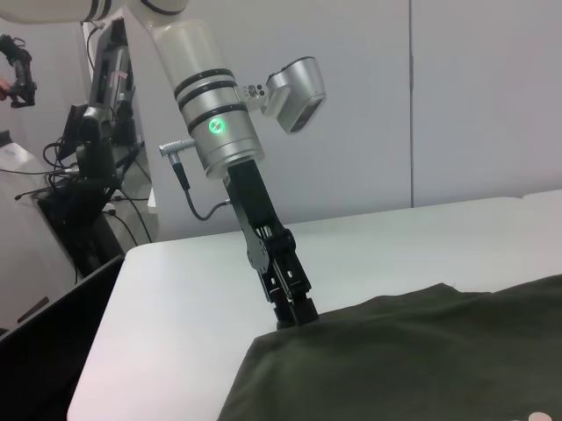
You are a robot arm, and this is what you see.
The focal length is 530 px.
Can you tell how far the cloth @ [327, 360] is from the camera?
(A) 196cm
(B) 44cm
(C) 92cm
B
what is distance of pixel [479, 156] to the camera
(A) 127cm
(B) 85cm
B
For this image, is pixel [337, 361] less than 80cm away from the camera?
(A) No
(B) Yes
B
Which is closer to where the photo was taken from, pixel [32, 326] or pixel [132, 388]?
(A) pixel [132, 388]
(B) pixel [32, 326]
A
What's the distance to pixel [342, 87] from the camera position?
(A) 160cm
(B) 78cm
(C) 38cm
B
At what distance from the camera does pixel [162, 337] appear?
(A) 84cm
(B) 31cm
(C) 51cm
C
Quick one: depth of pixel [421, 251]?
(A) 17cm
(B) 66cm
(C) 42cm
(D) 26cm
B
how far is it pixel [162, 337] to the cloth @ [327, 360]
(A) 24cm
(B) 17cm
B
